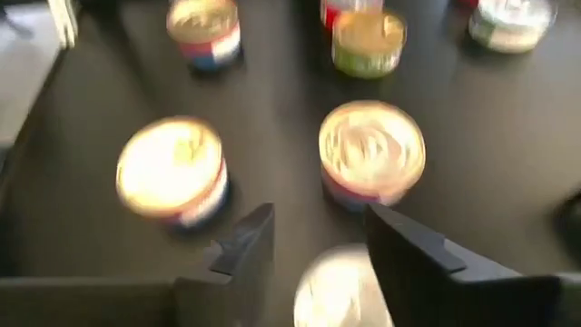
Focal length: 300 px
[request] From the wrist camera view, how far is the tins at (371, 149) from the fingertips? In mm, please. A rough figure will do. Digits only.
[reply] 145
